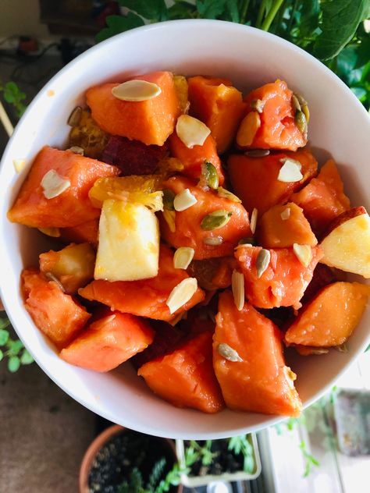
> Tell me how wide the sliced almond @ x=136, y=90 is. (in mm) A rough figure will do.
Around 8 millimetres
> Counting whichever dimension is longest, which is bigger, the sliced almond @ x=136, y=90 or the papaya chunk @ x=254, y=363?
The papaya chunk
> Give me the width of the diced apple cube @ x=127, y=242, please. (in mm) A rough figure will do.
Around 21 millimetres
> Find the true width of the papaya chunk @ x=254, y=363. (in mm) A rough figure will do.
Around 26 millimetres
> How much jaw opening does the green pumpkin seed @ x=215, y=220 require (mm)? A rough figure will do.
Around 6 millimetres
> How far apart are the sliced almond @ x=136, y=90 and the papaya chunk @ x=254, y=363 in real space, point to point (mm)? A rough figure will do.
Around 107 millimetres
> Whats the length of the green pumpkin seed @ x=215, y=220
(in mm) A rough figure will do.
Around 12 millimetres
